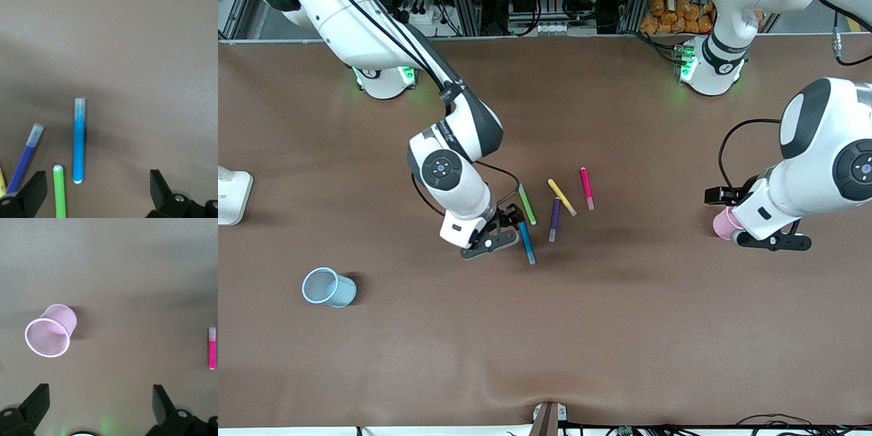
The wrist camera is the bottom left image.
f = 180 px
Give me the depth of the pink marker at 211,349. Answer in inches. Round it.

18 in from the camera.

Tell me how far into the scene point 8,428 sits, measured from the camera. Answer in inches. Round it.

That's 3 in.

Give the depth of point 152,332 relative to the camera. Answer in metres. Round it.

0.45 m from the camera.

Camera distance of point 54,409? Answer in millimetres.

Roughly 583 mm from the viewpoint.

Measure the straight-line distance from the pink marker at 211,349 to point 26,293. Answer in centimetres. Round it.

They're about 49 cm apart.

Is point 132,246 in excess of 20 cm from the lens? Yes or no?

Yes.

